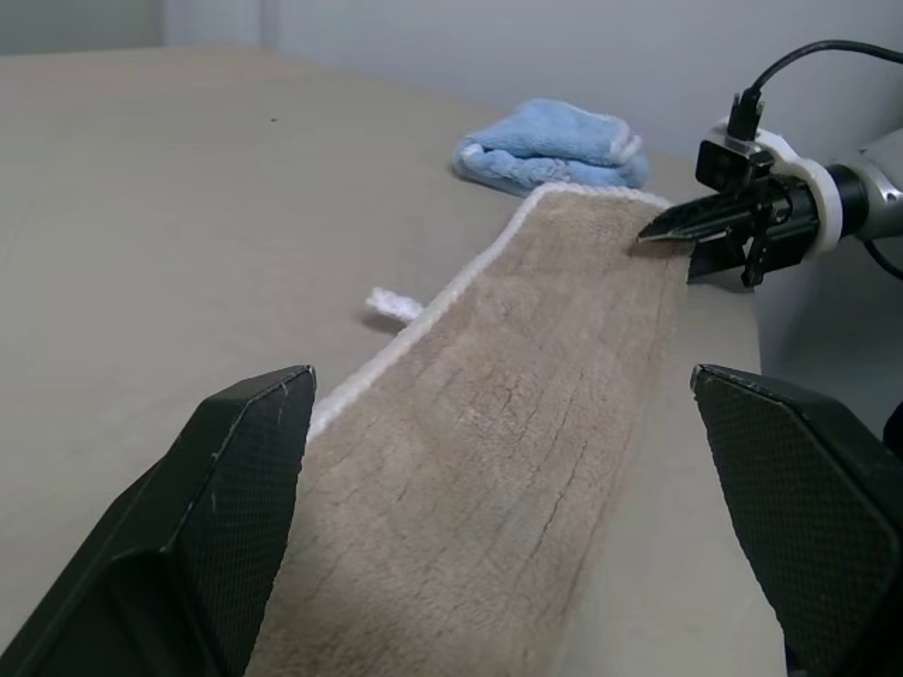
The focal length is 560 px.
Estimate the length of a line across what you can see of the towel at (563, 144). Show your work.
True size ~ 16.9 cm
Edge pixels: (455, 152), (639, 139)
Size in pixels = sqrt((639 - 455)**2 + (152 - 139)**2) = 184 px
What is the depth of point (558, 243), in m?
0.373
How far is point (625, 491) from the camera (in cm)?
20.4
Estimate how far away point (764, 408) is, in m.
0.081
